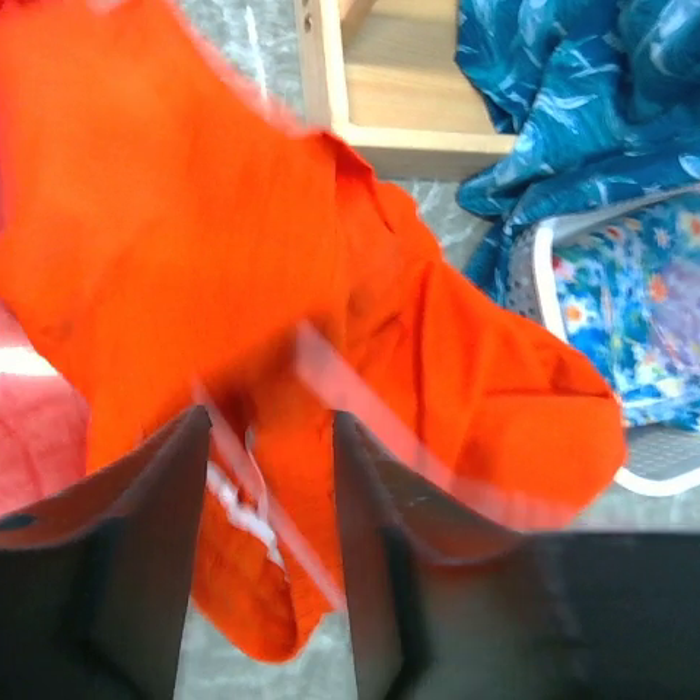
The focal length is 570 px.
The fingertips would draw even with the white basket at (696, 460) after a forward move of 13 centimeters.
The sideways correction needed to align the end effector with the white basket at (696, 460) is 31 centimeters right.
